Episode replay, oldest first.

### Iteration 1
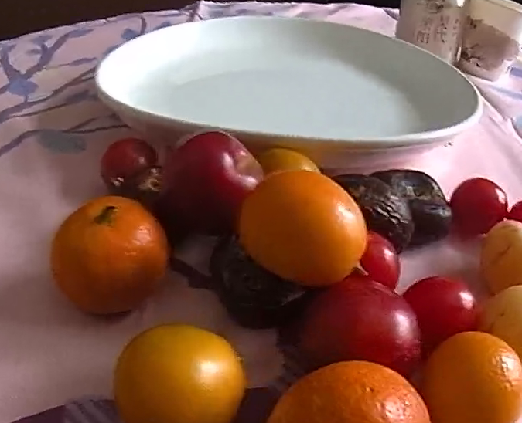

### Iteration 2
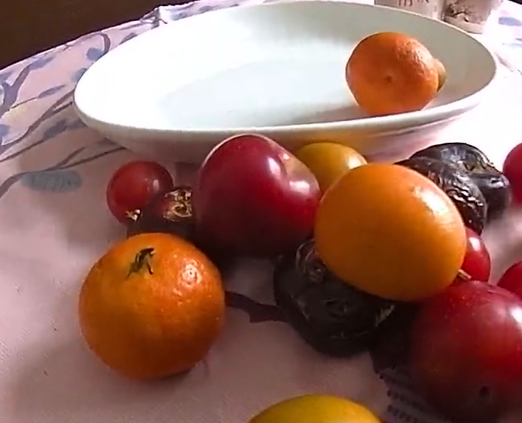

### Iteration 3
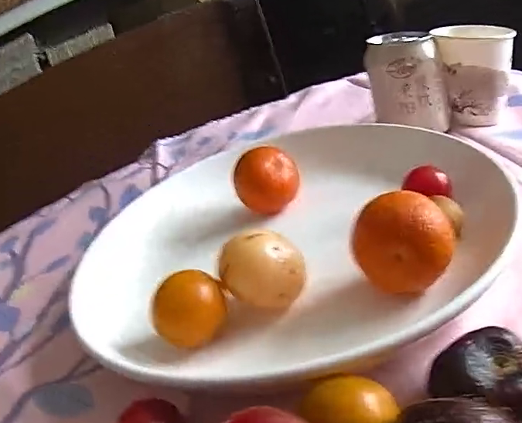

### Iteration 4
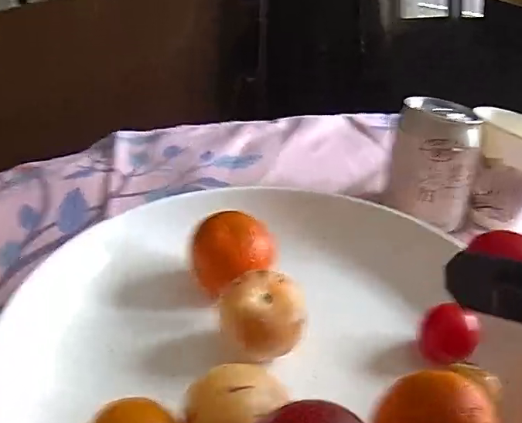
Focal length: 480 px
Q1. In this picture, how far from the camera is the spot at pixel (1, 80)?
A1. Approximately 847 mm.

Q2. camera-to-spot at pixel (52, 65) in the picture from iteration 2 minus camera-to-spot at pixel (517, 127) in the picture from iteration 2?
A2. That's about 173 mm.

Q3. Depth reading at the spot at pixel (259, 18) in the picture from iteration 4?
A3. The camera is 1006 mm from the spot at pixel (259, 18) in the picture from iteration 4.

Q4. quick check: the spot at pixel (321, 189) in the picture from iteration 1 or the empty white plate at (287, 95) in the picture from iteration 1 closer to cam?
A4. The spot at pixel (321, 189) in the picture from iteration 1.

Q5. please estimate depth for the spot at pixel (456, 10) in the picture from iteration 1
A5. 397 mm.

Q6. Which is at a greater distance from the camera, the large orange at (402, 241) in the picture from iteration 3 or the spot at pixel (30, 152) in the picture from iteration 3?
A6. The spot at pixel (30, 152) in the picture from iteration 3, by depth.

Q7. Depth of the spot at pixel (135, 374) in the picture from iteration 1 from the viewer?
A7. It's about 121 mm away.

